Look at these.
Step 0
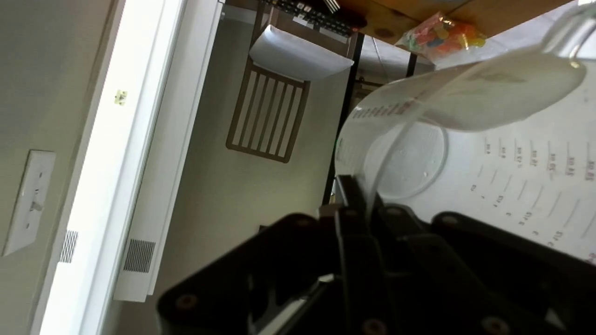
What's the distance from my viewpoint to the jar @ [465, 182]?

About 20.3 cm.

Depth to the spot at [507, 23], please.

About 41.3 cm.

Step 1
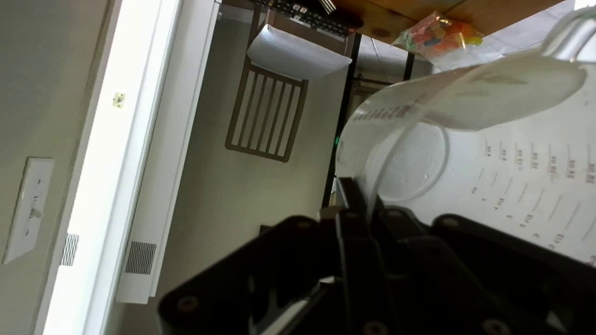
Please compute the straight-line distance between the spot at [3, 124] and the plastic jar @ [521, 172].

About 45.2 cm.

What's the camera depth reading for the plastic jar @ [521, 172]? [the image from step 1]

About 19.5 cm.

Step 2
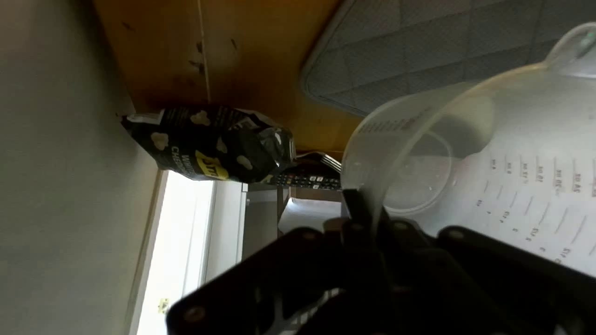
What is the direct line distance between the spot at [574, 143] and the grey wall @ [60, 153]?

About 36.8 cm.

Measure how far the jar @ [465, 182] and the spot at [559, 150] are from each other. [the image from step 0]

About 4.8 cm.

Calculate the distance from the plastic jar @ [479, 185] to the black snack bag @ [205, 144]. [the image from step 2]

About 24.5 cm.

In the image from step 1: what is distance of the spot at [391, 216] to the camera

About 13.7 cm.

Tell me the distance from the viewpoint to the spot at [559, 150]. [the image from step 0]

About 17.1 cm.

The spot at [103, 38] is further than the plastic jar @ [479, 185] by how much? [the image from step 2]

About 8.4 cm.

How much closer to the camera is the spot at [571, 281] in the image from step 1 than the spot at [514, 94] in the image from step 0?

4.0 cm.

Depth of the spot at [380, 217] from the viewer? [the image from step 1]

About 13.4 cm.

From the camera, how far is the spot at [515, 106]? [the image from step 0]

About 14.0 cm.

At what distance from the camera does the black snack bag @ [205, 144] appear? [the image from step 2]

About 34.0 cm.

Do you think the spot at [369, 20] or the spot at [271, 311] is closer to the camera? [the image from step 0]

The spot at [271, 311].

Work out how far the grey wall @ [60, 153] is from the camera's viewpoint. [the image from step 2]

About 29.7 cm.

